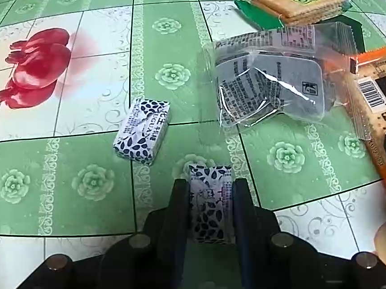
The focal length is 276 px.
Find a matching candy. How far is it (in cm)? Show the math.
Pixel: (142, 131)
Edge pixels: (131, 160), (153, 99)
Size in the image = sqrt((153 - 131)^2 + (160 - 99)^2) = 65 px
Actual size: about 3.3 cm
Depth = focal length * actual size / size in the image = 276 * 3.3 / 65 = 14.0 cm
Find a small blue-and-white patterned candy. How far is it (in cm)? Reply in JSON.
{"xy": [210, 203], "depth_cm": 11.2}
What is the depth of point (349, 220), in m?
0.126
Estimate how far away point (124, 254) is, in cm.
6.9
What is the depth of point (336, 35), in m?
0.153
